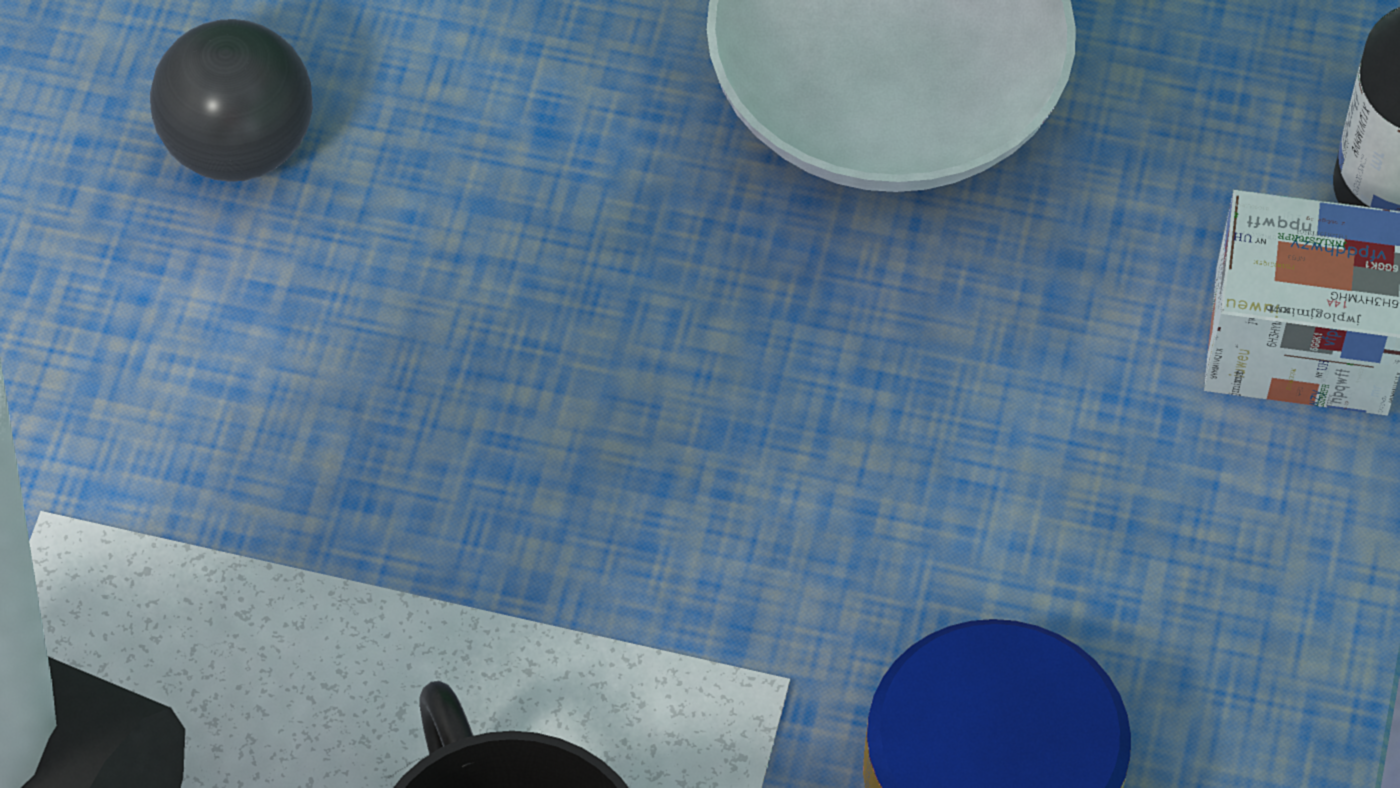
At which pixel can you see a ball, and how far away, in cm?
[231,100], 150.2 cm

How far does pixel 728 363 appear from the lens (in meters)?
1.511

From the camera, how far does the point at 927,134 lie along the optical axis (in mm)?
1558

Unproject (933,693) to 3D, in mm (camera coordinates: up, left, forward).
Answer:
(-96, -75, 1406)

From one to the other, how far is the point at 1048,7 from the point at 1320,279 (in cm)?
15.8

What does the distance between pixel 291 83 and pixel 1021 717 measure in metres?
0.342

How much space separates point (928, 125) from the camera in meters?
1.560

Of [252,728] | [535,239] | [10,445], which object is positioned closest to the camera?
[10,445]

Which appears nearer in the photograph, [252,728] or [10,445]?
[10,445]

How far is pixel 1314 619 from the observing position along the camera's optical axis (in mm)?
1462

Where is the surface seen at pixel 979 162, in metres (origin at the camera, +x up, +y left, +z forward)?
(0.080, -0.097, 1.514)

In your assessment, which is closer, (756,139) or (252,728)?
(252,728)

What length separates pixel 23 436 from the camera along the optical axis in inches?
58.71

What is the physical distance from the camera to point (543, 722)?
1435 millimetres

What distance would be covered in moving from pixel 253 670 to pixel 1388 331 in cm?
39.5

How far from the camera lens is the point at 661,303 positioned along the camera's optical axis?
4.998 ft

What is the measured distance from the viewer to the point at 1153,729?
1440 millimetres

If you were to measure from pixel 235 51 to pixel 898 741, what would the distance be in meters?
0.339
